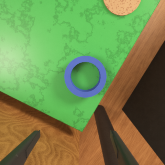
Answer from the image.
Which way is the roll of tape at (x=85, y=92) from the fingertips, left or right, and how far (centimetres)? Reply in plain English.
About 0.7 cm to the right.
Tell me the distance from the viewpoint to the roll of tape at (x=85, y=92). (Unit: centimetres) Reply in plain English.
The camera is 36.0 cm from the roll of tape at (x=85, y=92).
